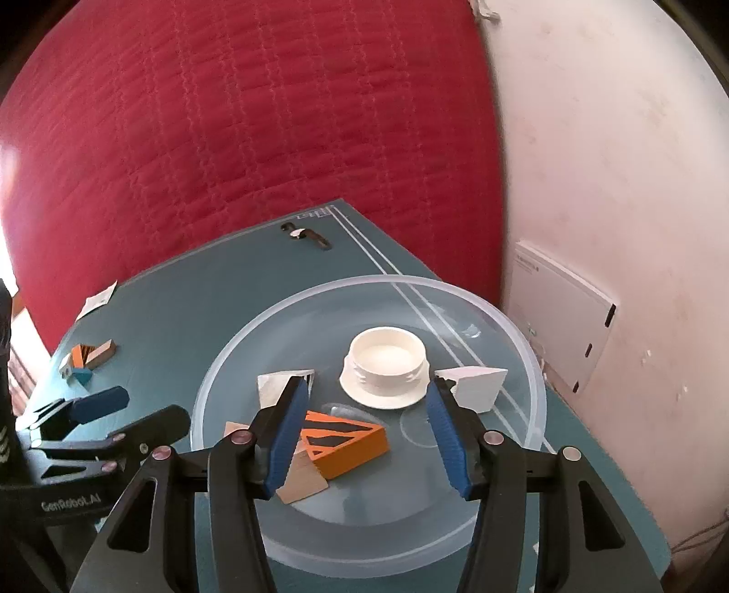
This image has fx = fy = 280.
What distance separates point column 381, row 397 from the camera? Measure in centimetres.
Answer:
17.7 centimetres.
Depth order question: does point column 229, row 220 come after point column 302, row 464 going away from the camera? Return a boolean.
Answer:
True
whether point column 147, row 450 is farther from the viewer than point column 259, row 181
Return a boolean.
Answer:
False
